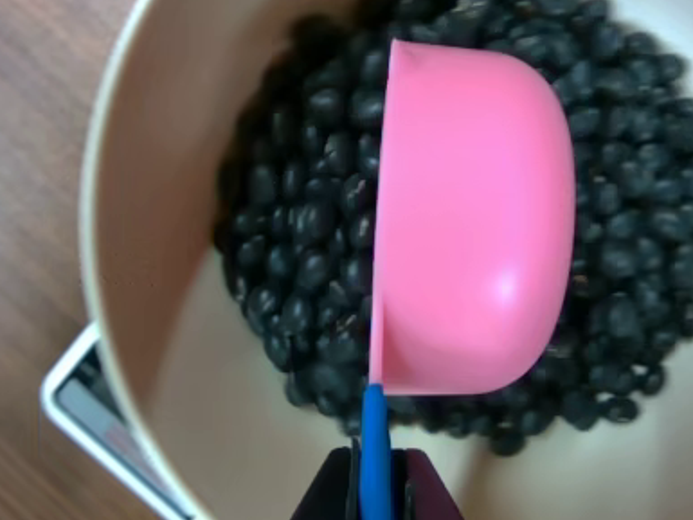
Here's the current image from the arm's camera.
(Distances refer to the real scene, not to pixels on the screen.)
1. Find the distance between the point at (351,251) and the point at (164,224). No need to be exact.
5 cm
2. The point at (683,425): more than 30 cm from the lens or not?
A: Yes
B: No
B
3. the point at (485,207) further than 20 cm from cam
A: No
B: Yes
A
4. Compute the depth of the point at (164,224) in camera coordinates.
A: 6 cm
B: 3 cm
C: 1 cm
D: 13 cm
D
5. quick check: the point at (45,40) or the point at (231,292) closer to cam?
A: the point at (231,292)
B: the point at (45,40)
A
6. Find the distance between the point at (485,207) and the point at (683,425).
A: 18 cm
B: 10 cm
B
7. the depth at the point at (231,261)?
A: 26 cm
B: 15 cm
B
